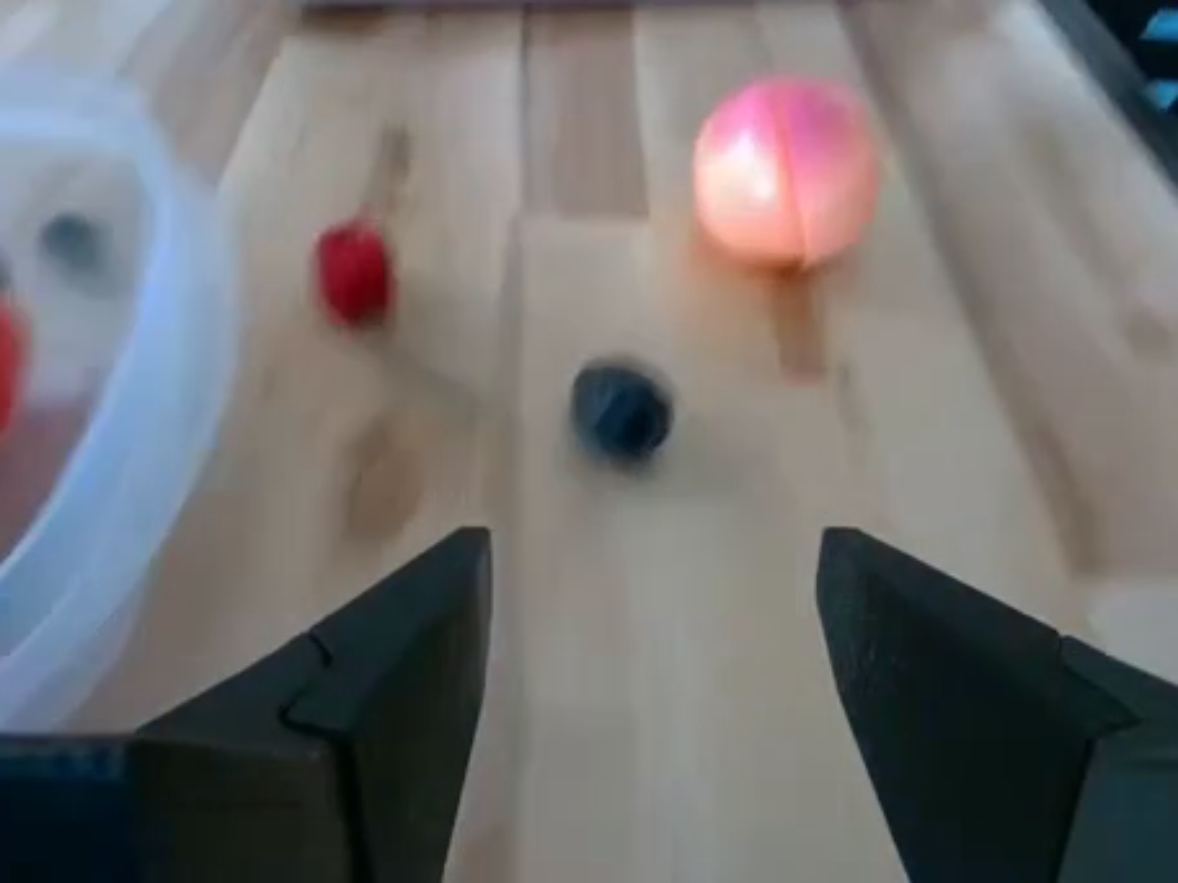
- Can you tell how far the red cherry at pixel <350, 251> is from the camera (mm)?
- About 210 mm.
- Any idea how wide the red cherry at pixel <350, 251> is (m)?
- It measures about 0.018 m.
